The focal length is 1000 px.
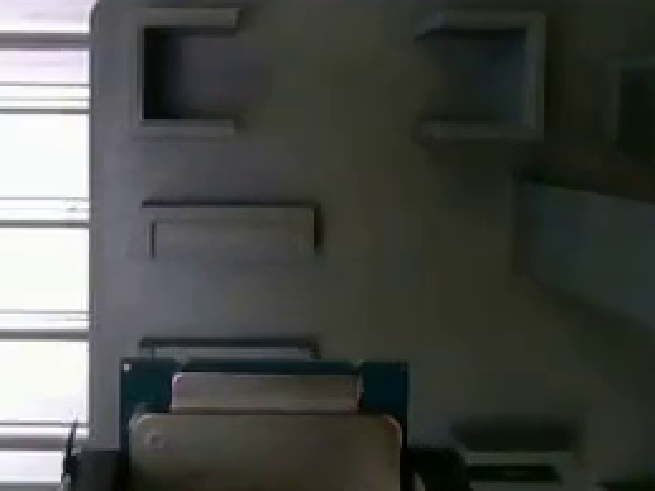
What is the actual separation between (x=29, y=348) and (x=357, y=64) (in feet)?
0.491

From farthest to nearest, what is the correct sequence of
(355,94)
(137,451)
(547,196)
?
(355,94), (547,196), (137,451)

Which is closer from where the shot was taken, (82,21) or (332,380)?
(332,380)

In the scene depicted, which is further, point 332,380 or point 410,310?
point 410,310

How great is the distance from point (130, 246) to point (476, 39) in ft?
0.440

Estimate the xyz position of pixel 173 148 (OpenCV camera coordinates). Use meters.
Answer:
(-0.052, -0.033, 0.332)

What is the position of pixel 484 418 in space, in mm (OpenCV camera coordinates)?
(53, 60, 362)

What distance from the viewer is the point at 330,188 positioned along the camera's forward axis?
34.2 centimetres

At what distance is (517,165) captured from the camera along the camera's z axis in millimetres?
351

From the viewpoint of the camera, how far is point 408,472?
0.164m

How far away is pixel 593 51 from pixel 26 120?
194 millimetres

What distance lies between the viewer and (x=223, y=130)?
11.80 inches

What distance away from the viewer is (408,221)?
34.8 cm

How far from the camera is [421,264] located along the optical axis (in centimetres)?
35.1

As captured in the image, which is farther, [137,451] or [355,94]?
[355,94]

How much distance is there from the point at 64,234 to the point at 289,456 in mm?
203

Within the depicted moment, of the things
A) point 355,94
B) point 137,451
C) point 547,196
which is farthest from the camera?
point 355,94

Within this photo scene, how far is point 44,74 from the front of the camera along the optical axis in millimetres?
330

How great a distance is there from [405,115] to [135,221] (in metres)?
0.098

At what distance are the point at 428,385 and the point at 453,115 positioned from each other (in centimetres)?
9.3

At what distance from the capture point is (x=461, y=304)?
355 millimetres

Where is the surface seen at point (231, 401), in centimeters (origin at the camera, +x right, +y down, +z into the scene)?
(-1.5, 2.4, 16.0)

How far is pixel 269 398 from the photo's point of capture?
16.1cm
